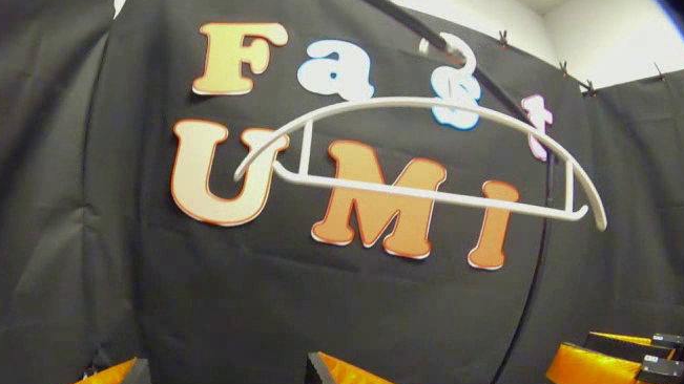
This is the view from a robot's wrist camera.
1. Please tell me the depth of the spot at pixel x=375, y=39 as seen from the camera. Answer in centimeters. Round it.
I'd say 102 centimeters.
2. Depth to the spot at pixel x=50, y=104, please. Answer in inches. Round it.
25 inches, roughly.
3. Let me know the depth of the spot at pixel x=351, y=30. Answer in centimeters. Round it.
Maybe 101 centimeters.
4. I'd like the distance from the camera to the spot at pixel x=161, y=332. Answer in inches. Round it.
It's about 31 inches away.
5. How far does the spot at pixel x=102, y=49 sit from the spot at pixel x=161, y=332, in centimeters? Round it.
Around 107 centimeters.
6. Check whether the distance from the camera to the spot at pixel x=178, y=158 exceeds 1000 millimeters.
No
